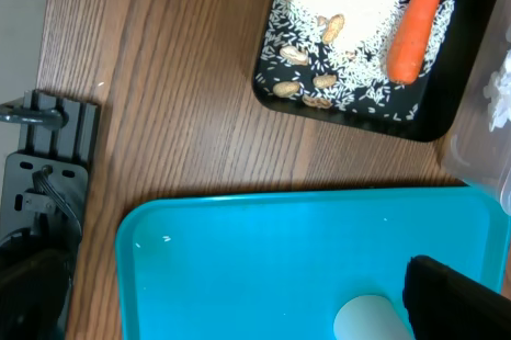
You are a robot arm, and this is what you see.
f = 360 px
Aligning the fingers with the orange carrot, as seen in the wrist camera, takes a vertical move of 1.4 inches up.
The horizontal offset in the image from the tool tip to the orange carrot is 6.3 inches right.
